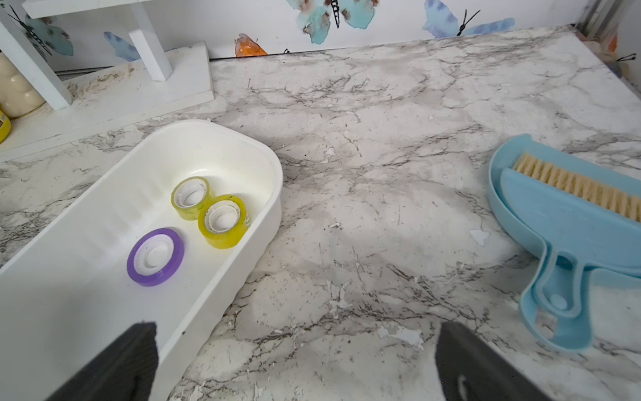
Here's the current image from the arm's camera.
Is the point at (472, 254) at a shallower depth than the point at (447, 169)? Answer yes or no.
Yes
Is the point at (16, 234) at a shallower depth than the point at (69, 349)? Answer yes or no.
No
Is the point at (350, 55) at a shallower depth than the point at (60, 289)? Answer yes or no.
No
